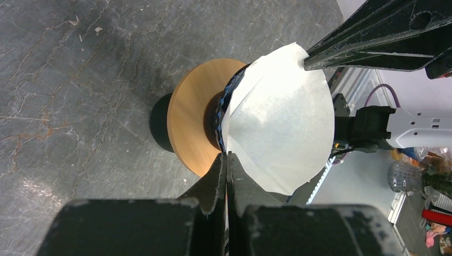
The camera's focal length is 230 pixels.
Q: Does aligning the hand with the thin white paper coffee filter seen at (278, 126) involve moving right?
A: Yes
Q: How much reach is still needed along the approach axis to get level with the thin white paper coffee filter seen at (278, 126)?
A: 5 centimetres
